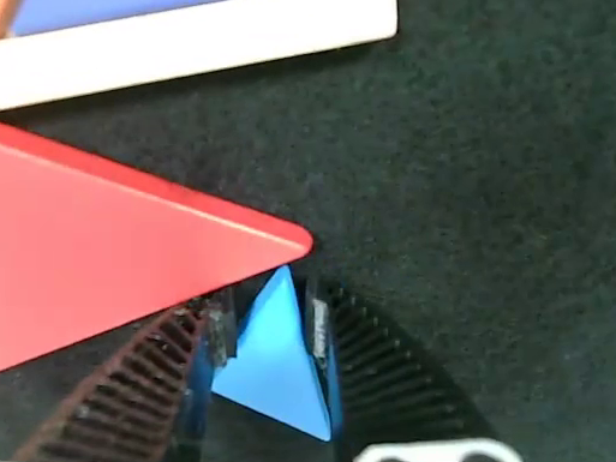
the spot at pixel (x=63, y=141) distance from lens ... 10 centimeters
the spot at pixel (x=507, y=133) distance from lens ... 11 centimeters
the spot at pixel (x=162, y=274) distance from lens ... 11 centimeters
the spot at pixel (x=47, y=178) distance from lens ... 10 centimeters
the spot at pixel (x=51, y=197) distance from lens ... 10 centimeters
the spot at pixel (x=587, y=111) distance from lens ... 11 centimeters
